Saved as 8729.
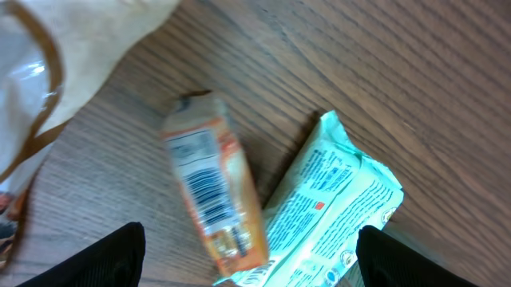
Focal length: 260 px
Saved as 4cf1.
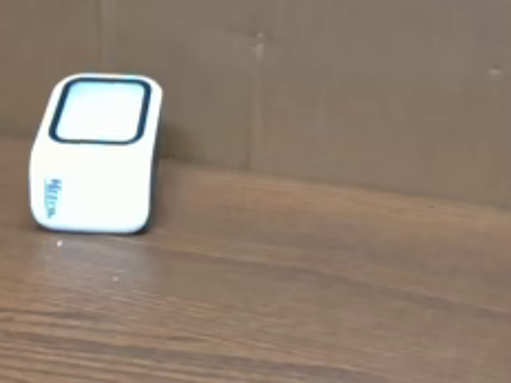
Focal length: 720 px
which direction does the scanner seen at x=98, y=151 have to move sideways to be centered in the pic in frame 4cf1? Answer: Right
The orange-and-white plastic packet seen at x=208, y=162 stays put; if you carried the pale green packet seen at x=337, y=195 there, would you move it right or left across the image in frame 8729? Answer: Left
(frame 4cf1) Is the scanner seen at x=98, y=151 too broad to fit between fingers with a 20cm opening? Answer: No
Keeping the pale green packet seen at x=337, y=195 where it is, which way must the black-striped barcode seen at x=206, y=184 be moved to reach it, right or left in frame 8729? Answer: Right
